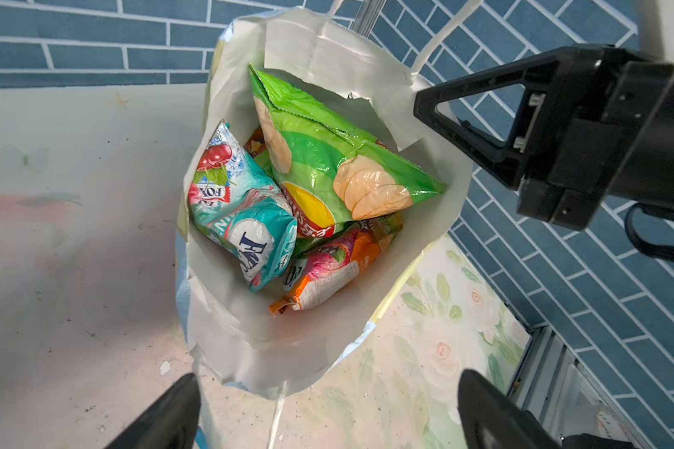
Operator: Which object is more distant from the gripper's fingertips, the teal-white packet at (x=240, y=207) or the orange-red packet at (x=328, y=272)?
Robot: teal-white packet
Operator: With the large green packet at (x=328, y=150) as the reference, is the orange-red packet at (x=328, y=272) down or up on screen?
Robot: down
